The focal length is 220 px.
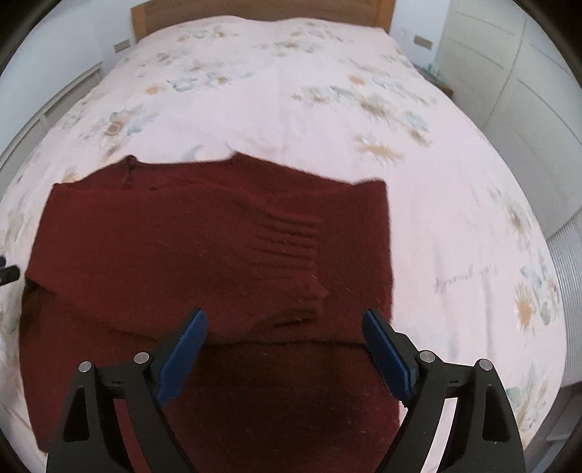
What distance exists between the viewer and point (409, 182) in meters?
0.27

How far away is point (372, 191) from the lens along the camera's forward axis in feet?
0.72

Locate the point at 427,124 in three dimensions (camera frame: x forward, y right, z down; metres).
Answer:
(0.374, 0.313, -0.276)

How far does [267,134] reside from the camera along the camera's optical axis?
0.30 metres

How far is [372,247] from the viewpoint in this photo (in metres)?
0.19

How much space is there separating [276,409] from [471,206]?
37.9cm

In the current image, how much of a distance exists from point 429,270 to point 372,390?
5.63 inches

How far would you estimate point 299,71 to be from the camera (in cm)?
46.7

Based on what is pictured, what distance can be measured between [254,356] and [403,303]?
0.486 ft

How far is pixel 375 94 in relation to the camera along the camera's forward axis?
16.54 inches

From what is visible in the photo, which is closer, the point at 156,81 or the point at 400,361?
the point at 400,361

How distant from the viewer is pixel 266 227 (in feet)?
0.69

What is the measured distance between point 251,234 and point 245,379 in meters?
0.13

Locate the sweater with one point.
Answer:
(181, 254)

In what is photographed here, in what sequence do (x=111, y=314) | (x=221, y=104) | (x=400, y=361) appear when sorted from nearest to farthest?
(x=400, y=361) < (x=111, y=314) < (x=221, y=104)

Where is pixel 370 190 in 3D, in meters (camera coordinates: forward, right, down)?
(0.219, 0.087, -0.060)

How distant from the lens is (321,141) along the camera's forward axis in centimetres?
30.0

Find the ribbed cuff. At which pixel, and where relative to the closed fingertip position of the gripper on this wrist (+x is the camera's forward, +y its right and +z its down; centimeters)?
(291, 247), offset (7.2, 0.2, -3.7)

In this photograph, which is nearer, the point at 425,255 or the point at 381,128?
the point at 425,255

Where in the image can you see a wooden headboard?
[254,7]
